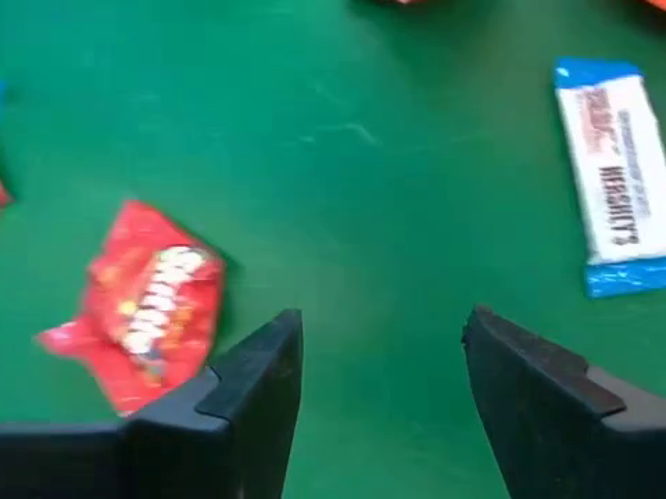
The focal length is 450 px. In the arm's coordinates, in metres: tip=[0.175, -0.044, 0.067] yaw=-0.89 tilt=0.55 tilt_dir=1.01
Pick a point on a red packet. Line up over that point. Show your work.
Red packet: pixel (139, 334)
Where the gripper would land: (408, 324)
Error right in the picture ≈ -0.109 m
Error up in the picture ≈ -0.004 m
Picture right, in the arm's axes = (cos(yaw), sin(yaw)) = (cos(-0.89), sin(-0.89)) = (0.629, -0.777)
Picture up, in the arm's axes = (-sin(yaw), cos(yaw)) = (0.777, 0.629)
Move = error right * picture right + error up * picture up = -0.109 * (0.629, -0.777) + (-0.004) * (0.777, 0.629) = (-0.072, 0.082) m
Goal = tip + move = (0.175, -0.044) + (-0.072, 0.082) = (0.103, 0.038) m
Distance to move = sqrt((-0.072)^2 + 0.082^2) = 0.109 m
Lined up before moving (within 0.02 m)? 0.109 >= 0.02, so no
